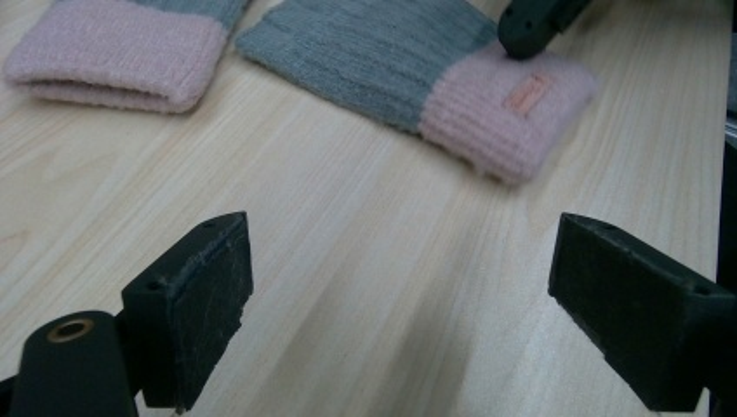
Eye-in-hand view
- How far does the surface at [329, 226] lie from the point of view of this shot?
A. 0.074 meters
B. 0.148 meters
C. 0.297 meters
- B.
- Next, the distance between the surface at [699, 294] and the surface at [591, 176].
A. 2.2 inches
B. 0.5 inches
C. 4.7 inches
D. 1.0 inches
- C.
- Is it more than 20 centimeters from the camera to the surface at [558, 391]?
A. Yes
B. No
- B.
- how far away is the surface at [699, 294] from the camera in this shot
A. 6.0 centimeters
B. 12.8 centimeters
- A.
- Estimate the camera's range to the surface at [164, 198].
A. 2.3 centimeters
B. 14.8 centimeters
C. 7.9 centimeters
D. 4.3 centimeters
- B.
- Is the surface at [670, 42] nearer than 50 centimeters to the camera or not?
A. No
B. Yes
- B.
